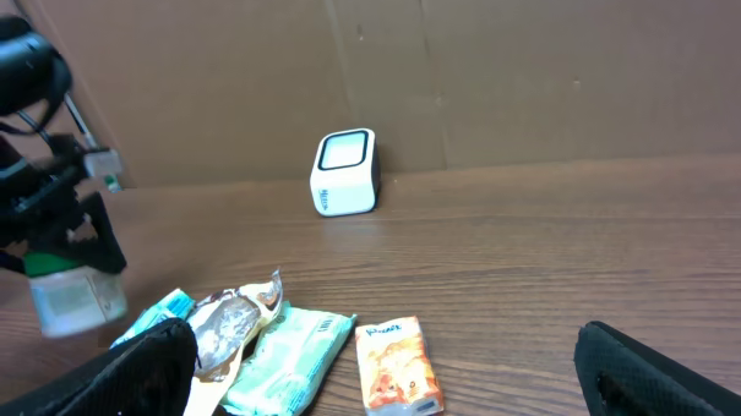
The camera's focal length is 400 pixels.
### If this picture were rotated 180 degrees, would the orange packet at (401, 390) end up to the right or left of the green wipes pack at (273, 389)?
Left

### In a left-right flipped copy of this image, is the green wipes pack at (273, 389) to the right or left of the gripper?
Right

